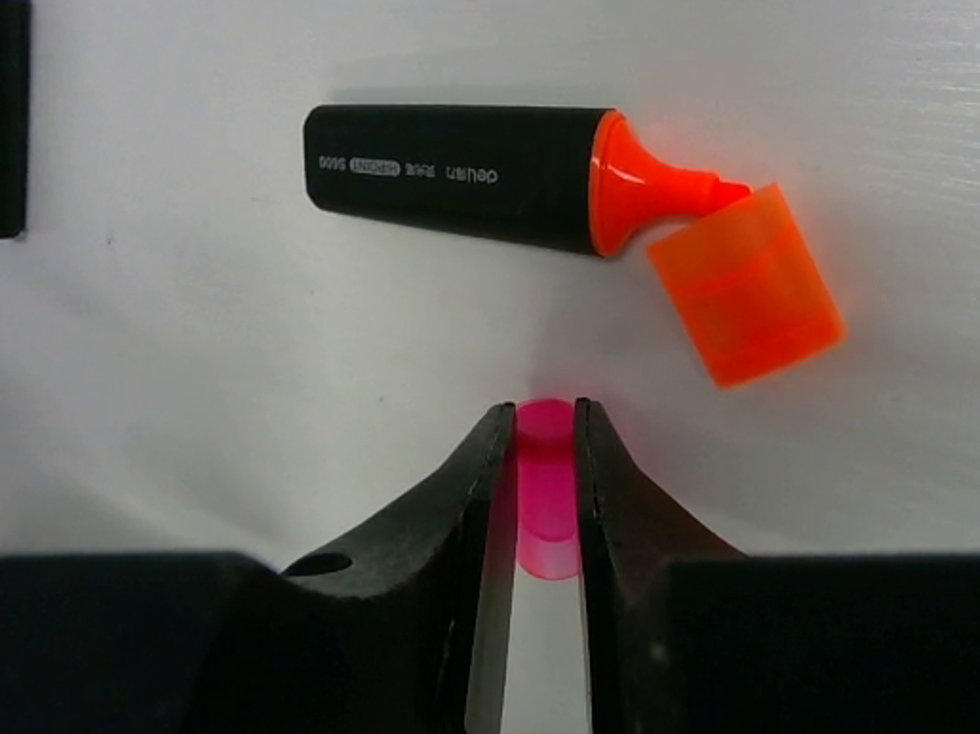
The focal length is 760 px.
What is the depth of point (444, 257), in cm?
17.3
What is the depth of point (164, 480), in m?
0.236
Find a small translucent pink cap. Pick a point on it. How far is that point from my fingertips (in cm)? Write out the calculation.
Where the fingertips would meet: at (548, 422), depth ≈ 14.9 cm
Small translucent pink cap: at (547, 537), depth ≈ 15.3 cm
Forward = object depth - fingertip depth = 15.3 - 14.9 = 0.4 cm
Right of the fingertips ≈ 0.0 cm
Down from the fingertips ≈ 2.4 cm
Distance = √(forward² + right² + down²) = √(0.4² + 0.0² + 2.4²) = 2.4 cm
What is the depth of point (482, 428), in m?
0.127
